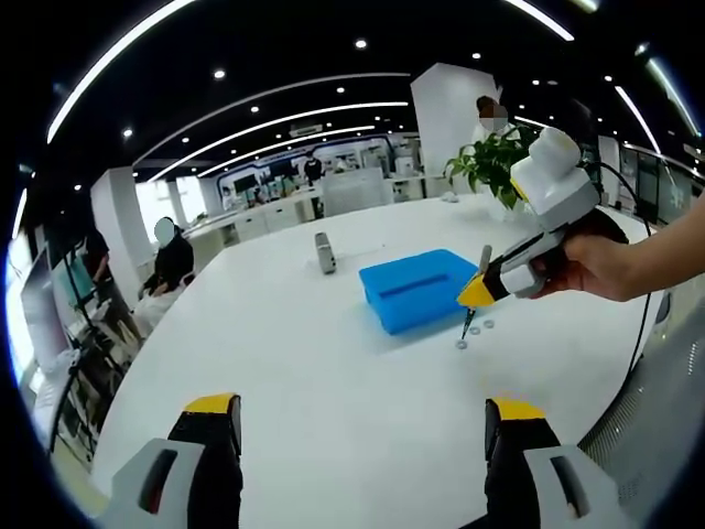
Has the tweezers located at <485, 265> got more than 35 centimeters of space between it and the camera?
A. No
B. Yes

A

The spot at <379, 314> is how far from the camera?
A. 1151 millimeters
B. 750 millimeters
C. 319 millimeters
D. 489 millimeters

C

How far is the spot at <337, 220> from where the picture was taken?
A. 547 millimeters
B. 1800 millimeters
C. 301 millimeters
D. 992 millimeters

D

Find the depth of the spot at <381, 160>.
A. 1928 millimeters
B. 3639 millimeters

B

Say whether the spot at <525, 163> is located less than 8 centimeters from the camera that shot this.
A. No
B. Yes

A

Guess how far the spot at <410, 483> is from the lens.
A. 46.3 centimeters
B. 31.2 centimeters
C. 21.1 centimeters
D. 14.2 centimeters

D

